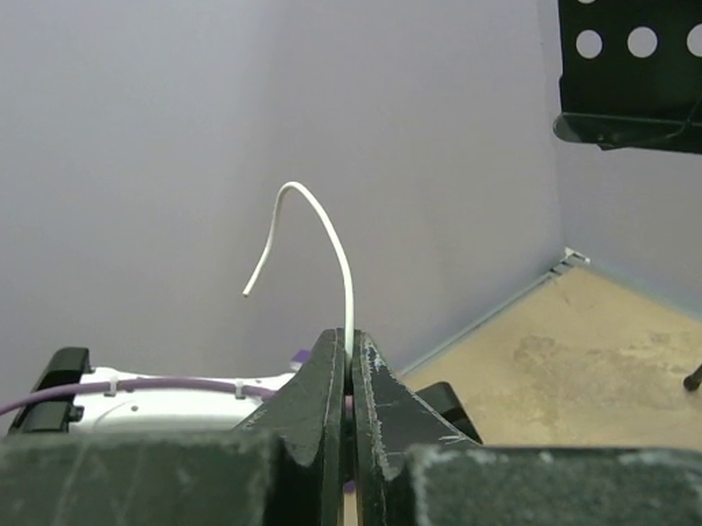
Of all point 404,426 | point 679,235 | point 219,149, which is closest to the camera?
point 404,426

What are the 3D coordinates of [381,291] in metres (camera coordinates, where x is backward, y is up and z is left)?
(-0.890, -0.048, -0.051)

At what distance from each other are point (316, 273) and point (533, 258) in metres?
0.45

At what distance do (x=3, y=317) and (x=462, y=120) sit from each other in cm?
69.1

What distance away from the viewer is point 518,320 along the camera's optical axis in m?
0.92

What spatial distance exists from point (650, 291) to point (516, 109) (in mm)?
371

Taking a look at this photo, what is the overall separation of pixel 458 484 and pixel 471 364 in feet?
2.88

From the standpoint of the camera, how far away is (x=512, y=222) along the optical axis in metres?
0.97

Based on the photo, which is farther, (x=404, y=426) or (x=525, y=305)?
(x=525, y=305)

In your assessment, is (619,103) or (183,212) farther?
(183,212)

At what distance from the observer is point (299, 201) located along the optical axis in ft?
2.52

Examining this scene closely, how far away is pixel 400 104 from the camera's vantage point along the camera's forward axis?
787 millimetres

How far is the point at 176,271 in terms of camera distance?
72.4cm

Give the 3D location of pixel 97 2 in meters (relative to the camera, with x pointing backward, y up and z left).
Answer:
(-0.583, 0.282, 0.273)

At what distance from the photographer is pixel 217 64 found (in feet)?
2.16

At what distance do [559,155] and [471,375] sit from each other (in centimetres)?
41.9

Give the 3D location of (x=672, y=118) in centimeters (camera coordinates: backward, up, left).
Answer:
(-41.3, 11.2, -24.9)

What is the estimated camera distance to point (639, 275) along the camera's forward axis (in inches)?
35.49

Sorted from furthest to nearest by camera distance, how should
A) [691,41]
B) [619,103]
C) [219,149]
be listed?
[219,149]
[619,103]
[691,41]

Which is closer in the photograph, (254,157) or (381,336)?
(254,157)

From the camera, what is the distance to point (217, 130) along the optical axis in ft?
2.25

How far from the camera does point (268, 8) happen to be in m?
0.66
